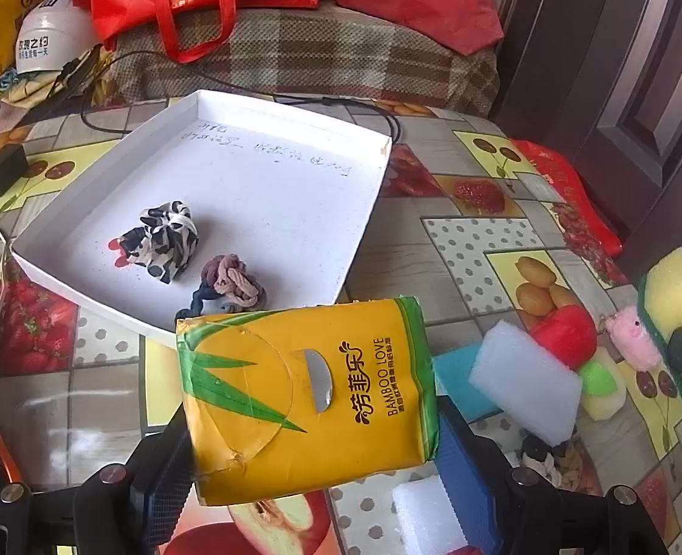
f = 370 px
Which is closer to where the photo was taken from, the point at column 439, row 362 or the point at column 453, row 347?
point at column 439, row 362

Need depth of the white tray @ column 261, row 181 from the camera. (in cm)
36.1

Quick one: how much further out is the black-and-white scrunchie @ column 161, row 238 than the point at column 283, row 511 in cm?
5.2

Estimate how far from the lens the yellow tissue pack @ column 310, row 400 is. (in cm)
9.3

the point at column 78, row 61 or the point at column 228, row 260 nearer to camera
point at column 228, row 260

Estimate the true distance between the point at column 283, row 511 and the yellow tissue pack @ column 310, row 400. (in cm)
13.5

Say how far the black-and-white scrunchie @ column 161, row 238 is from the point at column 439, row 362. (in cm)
20.5

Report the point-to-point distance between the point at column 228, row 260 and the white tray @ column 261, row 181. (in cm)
15.1

